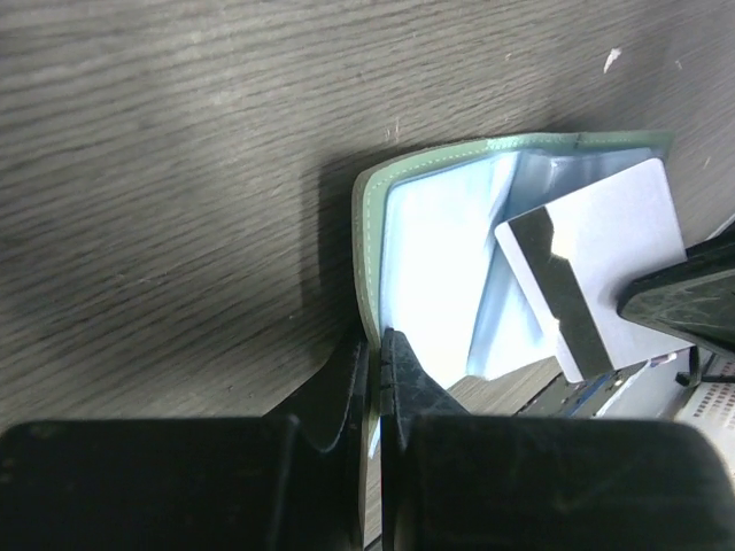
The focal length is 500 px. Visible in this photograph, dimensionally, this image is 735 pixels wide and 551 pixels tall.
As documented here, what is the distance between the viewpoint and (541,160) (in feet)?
0.526

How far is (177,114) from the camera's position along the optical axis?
8.9cm

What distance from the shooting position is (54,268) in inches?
3.44

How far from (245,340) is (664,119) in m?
0.225

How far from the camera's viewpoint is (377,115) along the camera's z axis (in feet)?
0.389

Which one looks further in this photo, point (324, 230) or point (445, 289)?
point (445, 289)

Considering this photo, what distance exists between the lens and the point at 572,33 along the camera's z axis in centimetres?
15.5

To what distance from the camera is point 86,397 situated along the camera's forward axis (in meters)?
0.103

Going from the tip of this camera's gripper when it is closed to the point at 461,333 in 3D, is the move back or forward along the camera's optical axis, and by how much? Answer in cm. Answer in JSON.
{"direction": "forward", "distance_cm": 2.9}

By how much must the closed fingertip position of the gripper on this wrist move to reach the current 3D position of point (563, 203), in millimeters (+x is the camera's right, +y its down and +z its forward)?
(63, -42, 11)

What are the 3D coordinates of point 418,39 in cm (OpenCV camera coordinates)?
(1.2, -5.6, 11.6)

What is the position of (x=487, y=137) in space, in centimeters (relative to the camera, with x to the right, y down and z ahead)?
(3.6, -4.2, 14.9)

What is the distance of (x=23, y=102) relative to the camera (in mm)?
74

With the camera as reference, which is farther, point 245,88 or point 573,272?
point 573,272

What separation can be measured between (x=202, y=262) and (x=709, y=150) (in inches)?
12.86

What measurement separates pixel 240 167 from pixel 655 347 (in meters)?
0.169

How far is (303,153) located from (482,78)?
0.060 meters

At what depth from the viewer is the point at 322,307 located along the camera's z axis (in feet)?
0.450

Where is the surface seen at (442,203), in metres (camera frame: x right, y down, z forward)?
(0.022, -0.021, 0.144)

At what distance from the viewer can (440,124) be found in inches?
5.29

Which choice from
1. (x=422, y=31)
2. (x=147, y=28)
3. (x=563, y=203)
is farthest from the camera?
(x=563, y=203)

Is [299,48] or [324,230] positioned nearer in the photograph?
[299,48]

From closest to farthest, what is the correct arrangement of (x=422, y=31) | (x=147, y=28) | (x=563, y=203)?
(x=147, y=28) → (x=422, y=31) → (x=563, y=203)

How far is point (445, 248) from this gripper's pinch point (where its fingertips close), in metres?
0.036

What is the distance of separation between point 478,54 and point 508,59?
1.4 centimetres

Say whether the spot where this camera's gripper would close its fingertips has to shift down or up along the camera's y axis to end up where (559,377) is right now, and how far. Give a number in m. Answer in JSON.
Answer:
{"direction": "down", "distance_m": 0.045}

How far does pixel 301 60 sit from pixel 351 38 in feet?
0.043
